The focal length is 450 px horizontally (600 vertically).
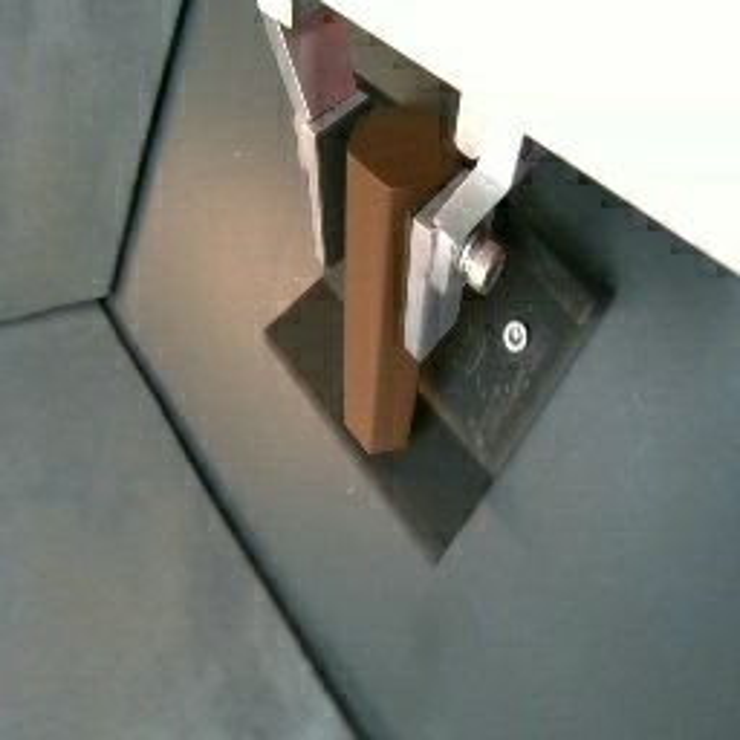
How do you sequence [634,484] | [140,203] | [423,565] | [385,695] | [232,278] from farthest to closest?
[140,203] → [232,278] → [385,695] → [423,565] → [634,484]

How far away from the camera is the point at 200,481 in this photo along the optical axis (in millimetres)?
320

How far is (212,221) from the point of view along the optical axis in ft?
0.979

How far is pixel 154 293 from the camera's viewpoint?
0.340 metres

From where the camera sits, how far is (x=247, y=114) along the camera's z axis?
273mm

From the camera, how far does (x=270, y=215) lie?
27.1 centimetres

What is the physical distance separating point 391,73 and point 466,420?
0.432 feet

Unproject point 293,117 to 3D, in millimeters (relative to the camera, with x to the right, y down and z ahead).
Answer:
(-39, -107, 254)

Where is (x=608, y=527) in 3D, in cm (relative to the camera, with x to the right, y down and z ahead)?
(10.3, 4.9, 18.7)

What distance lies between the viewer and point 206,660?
0.903 feet

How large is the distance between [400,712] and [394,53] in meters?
0.263

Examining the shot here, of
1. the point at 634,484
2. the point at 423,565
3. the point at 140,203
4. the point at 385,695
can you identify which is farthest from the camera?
the point at 140,203

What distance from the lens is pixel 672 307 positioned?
0.552 feet

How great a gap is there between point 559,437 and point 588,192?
0.253 ft

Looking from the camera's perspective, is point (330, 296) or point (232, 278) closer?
point (330, 296)

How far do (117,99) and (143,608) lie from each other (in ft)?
0.839

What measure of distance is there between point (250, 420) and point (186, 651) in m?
0.113

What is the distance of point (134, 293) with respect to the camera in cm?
35.4

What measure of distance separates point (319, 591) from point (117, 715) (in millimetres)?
131

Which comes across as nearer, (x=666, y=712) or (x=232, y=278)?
(x=666, y=712)

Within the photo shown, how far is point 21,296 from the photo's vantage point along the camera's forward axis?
1.180ft

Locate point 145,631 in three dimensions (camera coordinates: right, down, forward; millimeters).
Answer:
(-136, 124, 282)

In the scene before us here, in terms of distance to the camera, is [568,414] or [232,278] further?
[232,278]
